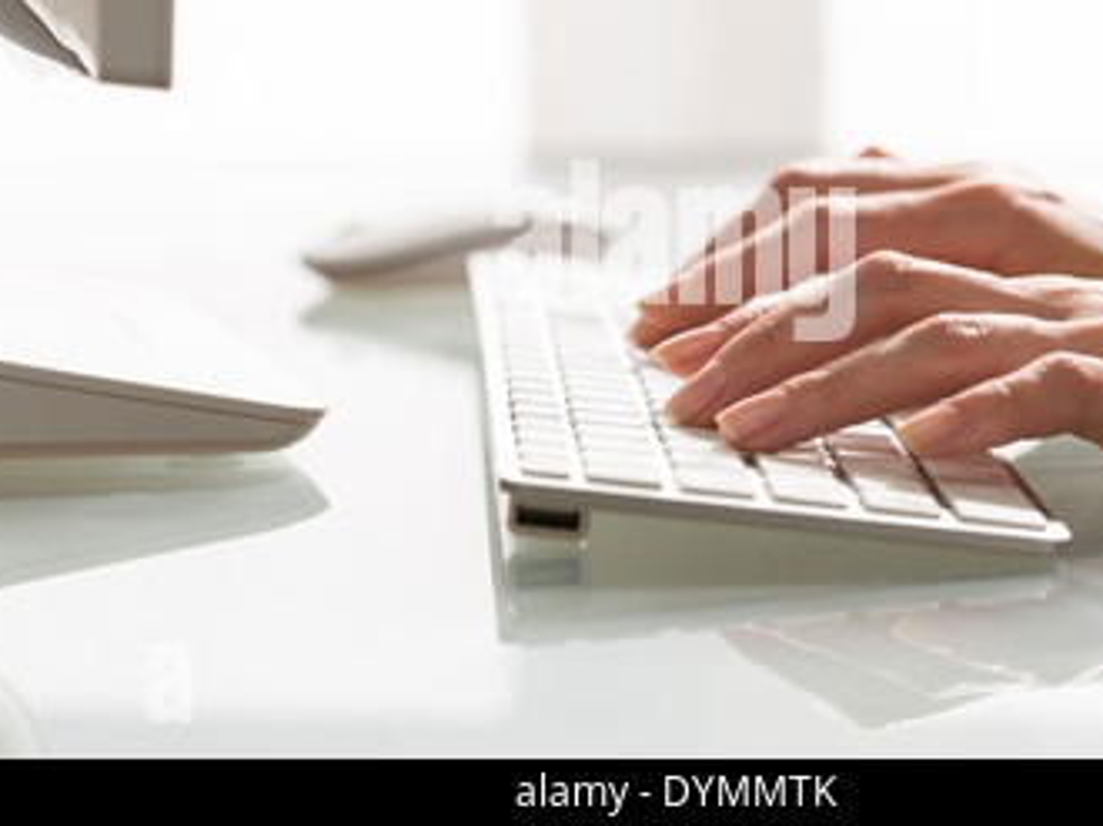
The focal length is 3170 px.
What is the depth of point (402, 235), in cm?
104.3
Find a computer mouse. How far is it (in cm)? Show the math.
Position in the image: (449, 242)
Endpoints: (305, 259), (603, 225)
Apparent span = sqrt((603 - 305)^2 + (259 - 225)^2) = 300 px
Real span ≈ 9.9 cm
Distance from the camera = focal length * real span / apparent span = 3170 * 9.9 / 300 = 104.6 cm
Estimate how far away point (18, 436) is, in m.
0.71
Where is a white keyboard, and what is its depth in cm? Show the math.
Position in the image: (666, 466)
Endpoints: (486, 366), (1054, 553)
Apparent span = sqrt((1054 - 486)^2 + (553 - 366)^2) = 598 px
Real span ≈ 13.1 cm
Distance from the camera = focal length * real span / apparent span = 3170 * 13.1 / 598 = 69.4 cm
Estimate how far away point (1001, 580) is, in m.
0.67
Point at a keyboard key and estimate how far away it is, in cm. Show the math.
Position in the image: (984, 493)
Endpoints: (927, 463), (1044, 523)
Apparent span = sqrt((1044 - 927)^2 + (523 - 463)^2) = 131 px
Real span ≈ 2.8 cm
Distance from the camera = focal length * real span / apparent span = 3170 * 2.8 / 131 = 67.8 cm
